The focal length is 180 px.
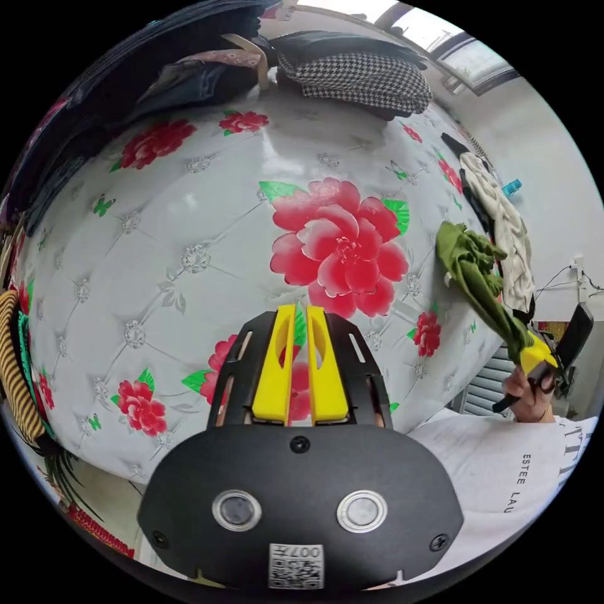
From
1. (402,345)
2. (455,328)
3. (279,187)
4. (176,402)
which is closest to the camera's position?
(176,402)

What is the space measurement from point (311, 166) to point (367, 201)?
111 mm

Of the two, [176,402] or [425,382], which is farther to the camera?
[425,382]

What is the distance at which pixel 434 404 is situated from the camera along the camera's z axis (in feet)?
0.948

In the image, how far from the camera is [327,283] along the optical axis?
232 mm

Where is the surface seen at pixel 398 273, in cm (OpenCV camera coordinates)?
(15.5, -5.7, 26.6)

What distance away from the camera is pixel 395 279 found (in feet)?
0.865

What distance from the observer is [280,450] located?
44 mm

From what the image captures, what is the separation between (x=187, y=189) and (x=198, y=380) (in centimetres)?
26.3

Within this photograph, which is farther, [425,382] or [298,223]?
[425,382]

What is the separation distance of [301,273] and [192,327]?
0.152 metres

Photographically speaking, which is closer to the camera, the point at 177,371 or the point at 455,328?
the point at 177,371

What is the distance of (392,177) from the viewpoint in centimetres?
28.7

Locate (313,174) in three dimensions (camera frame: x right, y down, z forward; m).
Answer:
(0.013, -0.213, 0.237)

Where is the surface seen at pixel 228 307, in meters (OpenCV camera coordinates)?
(-0.090, 0.000, 0.199)

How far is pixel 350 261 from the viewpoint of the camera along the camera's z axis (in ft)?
0.797

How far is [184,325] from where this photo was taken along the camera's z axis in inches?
7.28

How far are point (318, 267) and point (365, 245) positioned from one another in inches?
3.45

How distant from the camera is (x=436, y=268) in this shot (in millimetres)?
299

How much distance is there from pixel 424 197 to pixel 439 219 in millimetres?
64

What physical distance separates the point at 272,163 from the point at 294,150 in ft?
0.180

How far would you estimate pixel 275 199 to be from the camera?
0.719ft

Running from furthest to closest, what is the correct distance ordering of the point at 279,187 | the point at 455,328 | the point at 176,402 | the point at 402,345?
the point at 455,328, the point at 402,345, the point at 279,187, the point at 176,402
